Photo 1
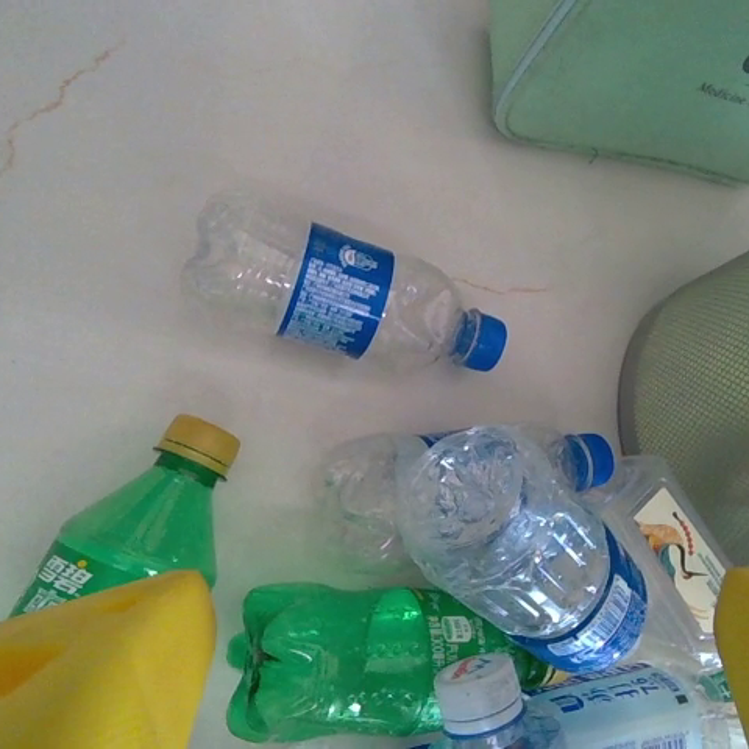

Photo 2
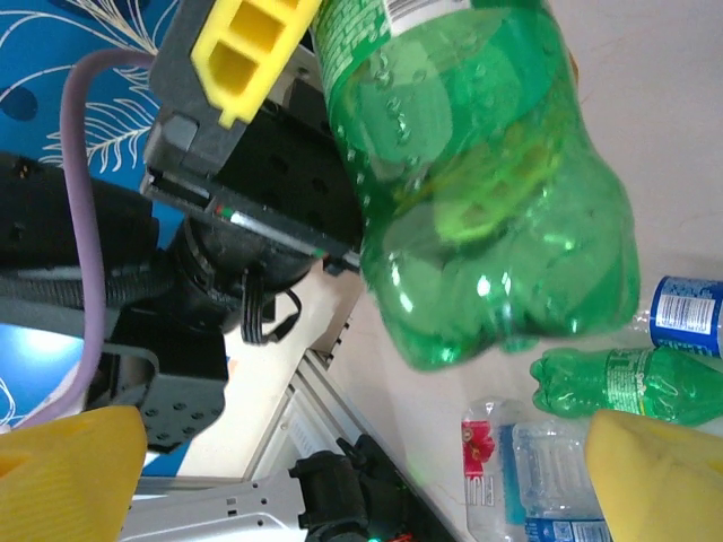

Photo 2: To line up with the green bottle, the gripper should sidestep right.
